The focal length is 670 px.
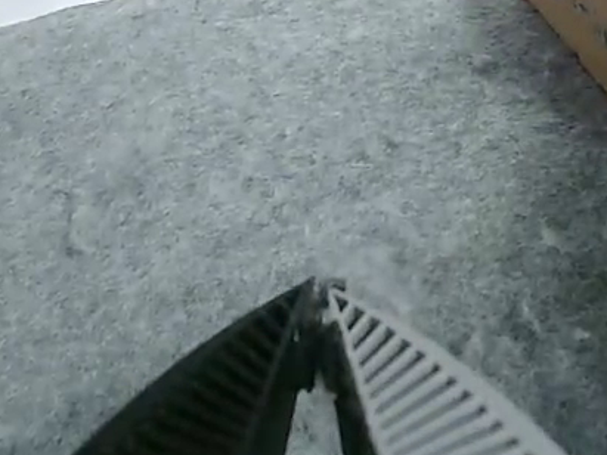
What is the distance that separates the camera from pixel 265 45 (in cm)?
36.2

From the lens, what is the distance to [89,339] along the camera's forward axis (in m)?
0.25

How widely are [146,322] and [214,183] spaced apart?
0.07m

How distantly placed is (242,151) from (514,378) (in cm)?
15.8

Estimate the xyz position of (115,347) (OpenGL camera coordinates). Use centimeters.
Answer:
(-6.6, -4.2, -24.3)

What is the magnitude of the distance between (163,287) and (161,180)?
0.202 ft

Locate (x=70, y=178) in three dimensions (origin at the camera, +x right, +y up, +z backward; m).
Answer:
(-0.107, 0.023, -0.317)

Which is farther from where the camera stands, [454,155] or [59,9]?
[59,9]

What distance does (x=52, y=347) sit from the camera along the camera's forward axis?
25.0 cm

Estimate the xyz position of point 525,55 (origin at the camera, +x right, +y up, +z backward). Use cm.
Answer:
(10.7, 8.3, -31.3)

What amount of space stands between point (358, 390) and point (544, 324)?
0.426 ft

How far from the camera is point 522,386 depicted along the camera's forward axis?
0.20m

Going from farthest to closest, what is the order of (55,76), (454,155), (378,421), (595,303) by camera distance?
1. (55,76)
2. (454,155)
3. (595,303)
4. (378,421)

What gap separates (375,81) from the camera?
31.9 cm

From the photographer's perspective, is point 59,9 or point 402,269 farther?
point 59,9

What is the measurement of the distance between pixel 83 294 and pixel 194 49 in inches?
6.59

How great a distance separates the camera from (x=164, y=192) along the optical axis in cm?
29.4

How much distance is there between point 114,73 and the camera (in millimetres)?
374

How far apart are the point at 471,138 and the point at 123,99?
183mm

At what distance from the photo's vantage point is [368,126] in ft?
0.98

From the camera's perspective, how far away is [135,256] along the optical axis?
0.27 metres

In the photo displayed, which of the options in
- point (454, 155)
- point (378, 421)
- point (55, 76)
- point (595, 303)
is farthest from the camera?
point (55, 76)

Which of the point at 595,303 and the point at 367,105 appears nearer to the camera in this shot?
the point at 595,303
